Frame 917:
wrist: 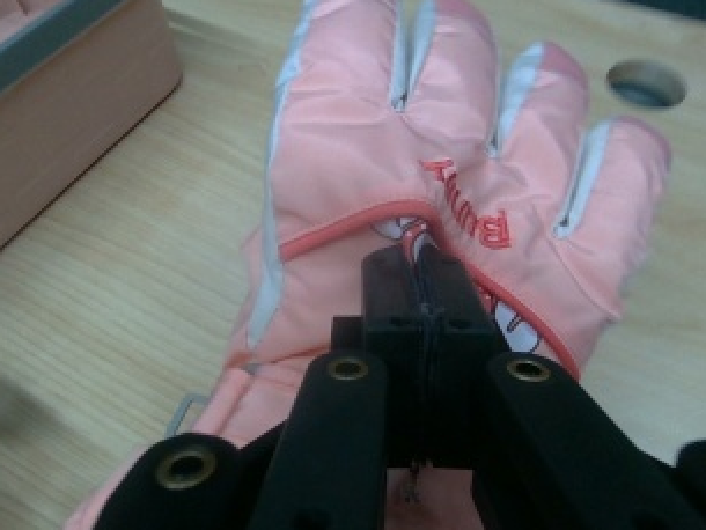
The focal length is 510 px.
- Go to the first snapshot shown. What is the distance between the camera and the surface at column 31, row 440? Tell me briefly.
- That's 8.7 inches.
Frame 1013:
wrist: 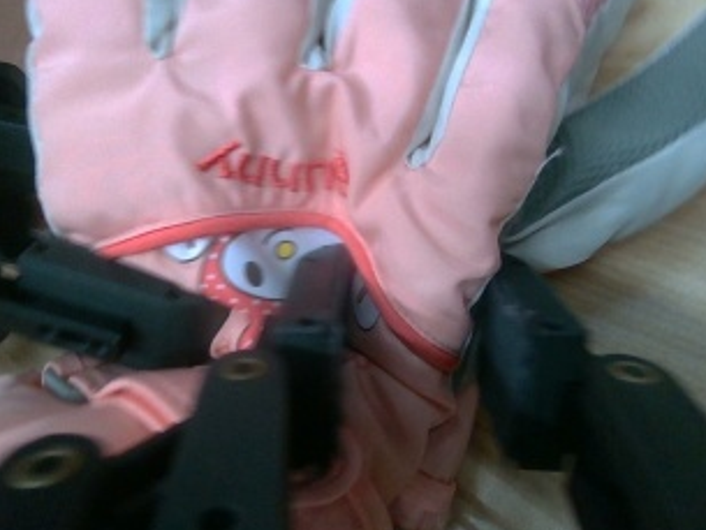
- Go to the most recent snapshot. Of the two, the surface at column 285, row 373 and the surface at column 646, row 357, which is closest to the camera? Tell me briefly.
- It's the surface at column 285, row 373.
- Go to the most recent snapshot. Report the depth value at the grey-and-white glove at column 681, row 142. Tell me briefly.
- The camera is 3.7 inches from the grey-and-white glove at column 681, row 142.
